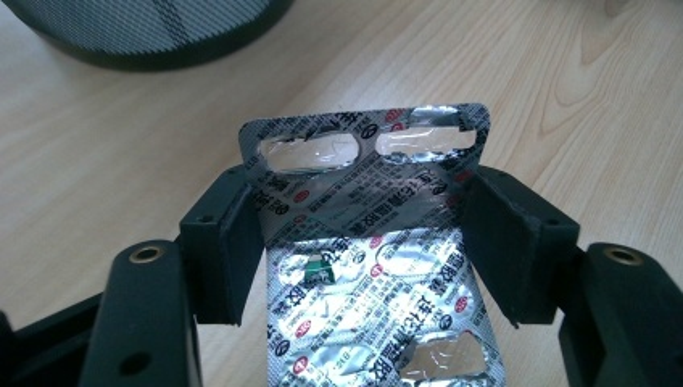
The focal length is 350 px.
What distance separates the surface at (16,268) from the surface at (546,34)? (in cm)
33.8 cm
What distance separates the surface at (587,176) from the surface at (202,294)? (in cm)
21.3 cm
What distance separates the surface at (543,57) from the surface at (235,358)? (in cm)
25.9 cm
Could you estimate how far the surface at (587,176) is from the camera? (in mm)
199 mm
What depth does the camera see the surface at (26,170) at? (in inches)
7.1 in
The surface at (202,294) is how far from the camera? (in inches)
3.1 in
